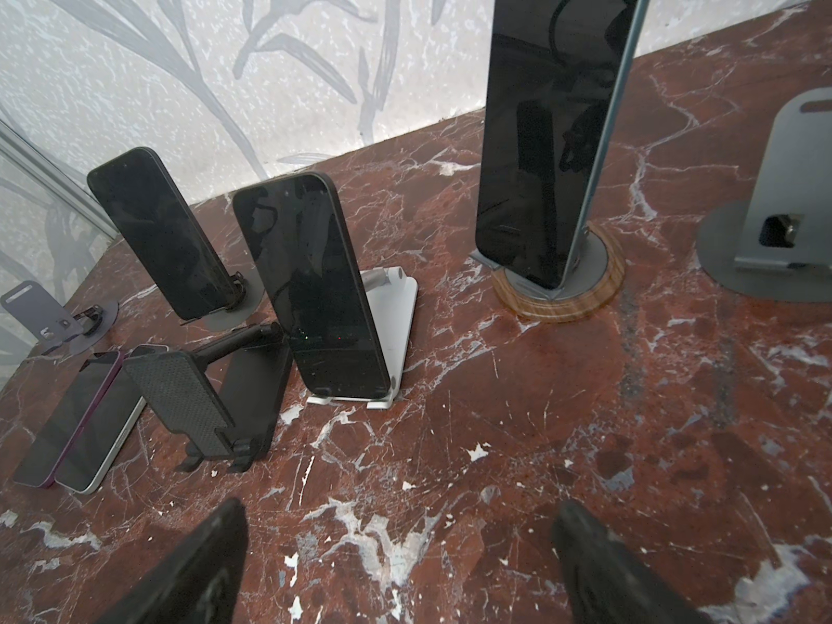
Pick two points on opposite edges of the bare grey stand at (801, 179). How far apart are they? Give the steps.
Physical size ~ 10.6 cm
Edges: (801, 94), (801, 301)
Size in the image = 301 - 94 = 207 px
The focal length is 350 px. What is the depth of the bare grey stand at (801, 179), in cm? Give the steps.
Depth = focal length * physical size / size in the image = 350 * 10.6 / 207 = 17.9 cm
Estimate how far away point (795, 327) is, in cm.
19.7
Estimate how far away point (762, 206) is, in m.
0.187
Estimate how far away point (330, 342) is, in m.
0.240
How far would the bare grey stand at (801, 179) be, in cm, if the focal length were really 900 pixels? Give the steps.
Depth = focal length * physical size / size in the image = 900 * 10.6 / 207 = 46.1 cm
